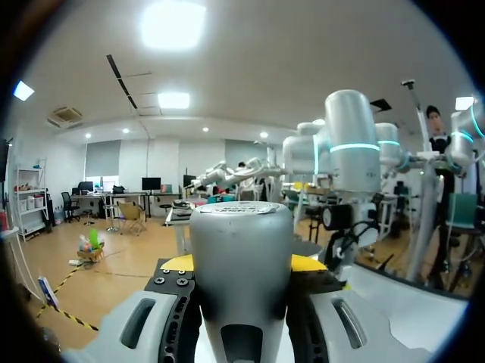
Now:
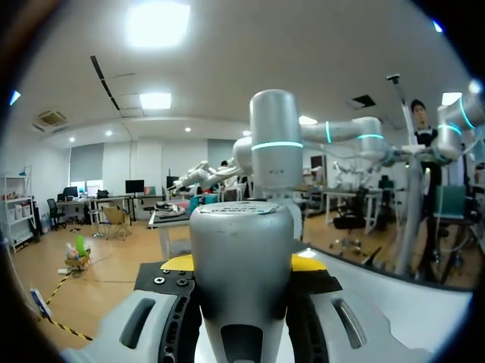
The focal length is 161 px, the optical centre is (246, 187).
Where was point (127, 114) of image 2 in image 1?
[145, 113]
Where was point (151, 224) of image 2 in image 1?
[167, 222]
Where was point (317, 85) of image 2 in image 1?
[334, 88]
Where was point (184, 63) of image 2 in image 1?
[202, 64]
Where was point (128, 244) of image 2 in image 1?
[142, 240]
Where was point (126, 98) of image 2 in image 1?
[143, 97]
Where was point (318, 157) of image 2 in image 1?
hidden
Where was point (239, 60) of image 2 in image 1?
[257, 62]
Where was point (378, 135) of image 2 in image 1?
[394, 142]
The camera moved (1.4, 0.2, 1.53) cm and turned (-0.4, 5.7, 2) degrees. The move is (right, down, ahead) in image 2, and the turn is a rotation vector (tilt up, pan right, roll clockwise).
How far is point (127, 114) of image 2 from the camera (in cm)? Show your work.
Same point in image 1: (145, 113)
Lens distortion: too large to triangulate
Depth ≈ 254.0 cm
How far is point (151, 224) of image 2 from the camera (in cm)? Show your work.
Same point in image 1: (167, 222)
Lens distortion: too large to triangulate
Depth ≈ 109.3 cm
